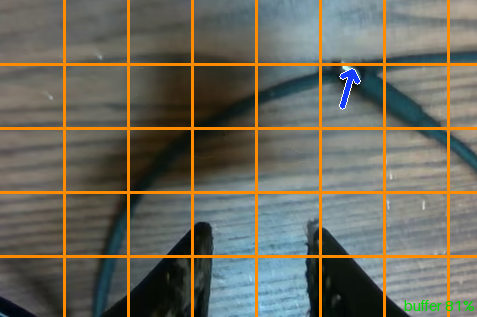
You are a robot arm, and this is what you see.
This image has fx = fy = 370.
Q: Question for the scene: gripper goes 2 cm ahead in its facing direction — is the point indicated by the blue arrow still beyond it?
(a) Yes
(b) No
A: (a)
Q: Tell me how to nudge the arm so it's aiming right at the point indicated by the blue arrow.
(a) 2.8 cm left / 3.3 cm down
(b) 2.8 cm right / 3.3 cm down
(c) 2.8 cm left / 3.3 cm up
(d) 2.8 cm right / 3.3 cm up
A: (d)
